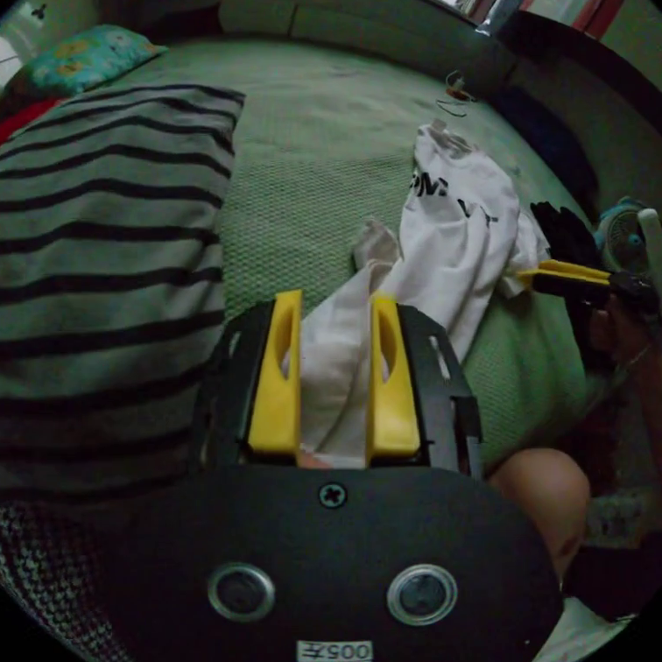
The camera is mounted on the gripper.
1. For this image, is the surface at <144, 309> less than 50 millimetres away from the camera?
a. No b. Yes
a. No
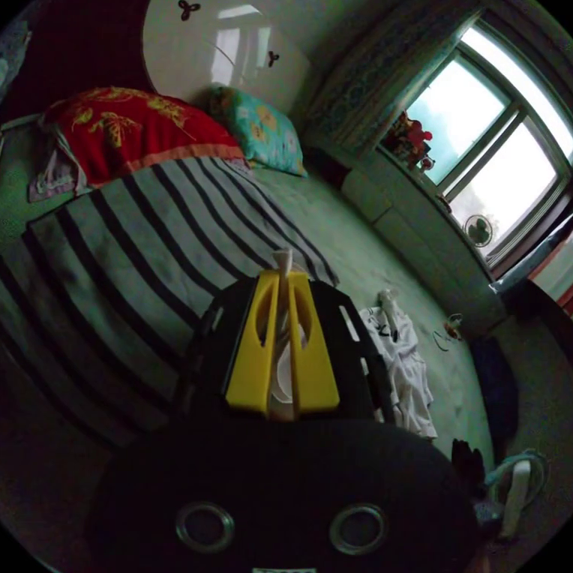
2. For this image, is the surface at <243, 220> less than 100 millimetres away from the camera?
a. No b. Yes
a. No
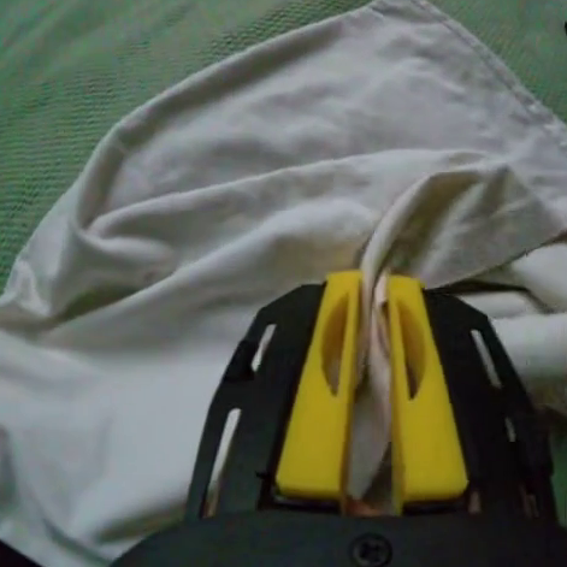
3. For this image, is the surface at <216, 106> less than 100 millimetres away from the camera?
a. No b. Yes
a. No
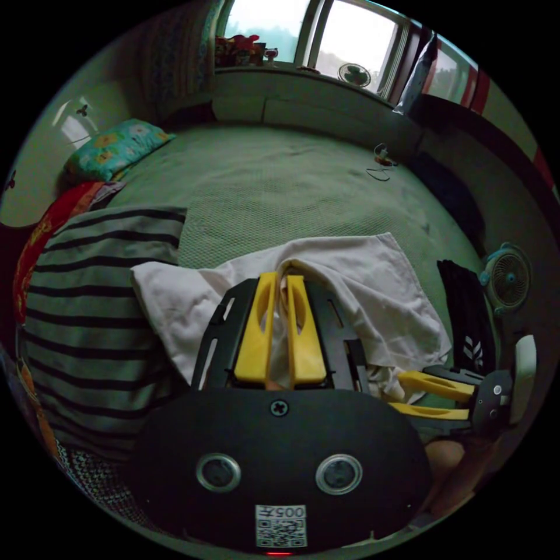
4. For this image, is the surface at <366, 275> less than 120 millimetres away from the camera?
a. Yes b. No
b. No
